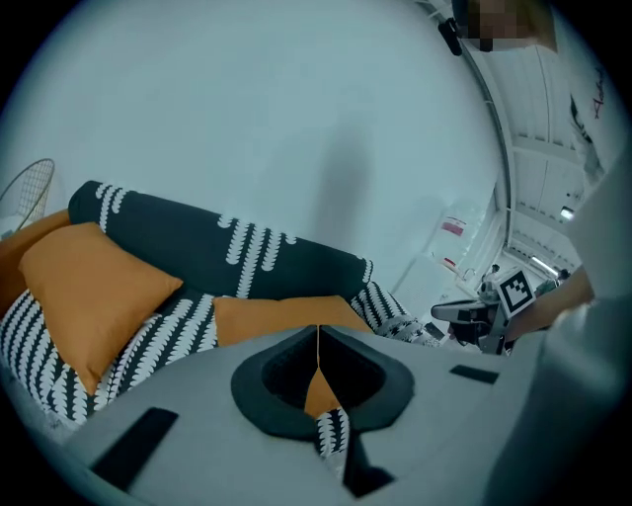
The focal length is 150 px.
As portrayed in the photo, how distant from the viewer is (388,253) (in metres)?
0.90

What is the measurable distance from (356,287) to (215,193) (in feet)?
2.58

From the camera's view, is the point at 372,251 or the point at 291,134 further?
the point at 372,251

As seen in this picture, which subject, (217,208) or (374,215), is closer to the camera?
(217,208)

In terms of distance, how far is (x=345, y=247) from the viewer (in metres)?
0.77

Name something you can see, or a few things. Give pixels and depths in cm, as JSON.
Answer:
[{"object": "larger orange cushion", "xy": [272, 316], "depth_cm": 40.9}]

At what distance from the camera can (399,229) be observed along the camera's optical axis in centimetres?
85.1

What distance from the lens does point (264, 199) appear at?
0.54 meters

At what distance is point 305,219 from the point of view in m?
0.64

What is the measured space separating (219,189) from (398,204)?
87.2cm

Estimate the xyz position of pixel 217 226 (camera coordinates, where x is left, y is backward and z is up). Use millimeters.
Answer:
(364, -475, 92)

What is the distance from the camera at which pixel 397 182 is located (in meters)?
0.71

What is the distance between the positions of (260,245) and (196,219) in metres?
0.26

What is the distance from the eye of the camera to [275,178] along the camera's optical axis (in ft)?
1.72

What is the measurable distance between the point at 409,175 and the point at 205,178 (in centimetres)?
97.5

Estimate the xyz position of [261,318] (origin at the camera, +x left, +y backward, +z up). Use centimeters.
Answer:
(16.3, -38.6, -18.8)

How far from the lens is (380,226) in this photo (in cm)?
79.1
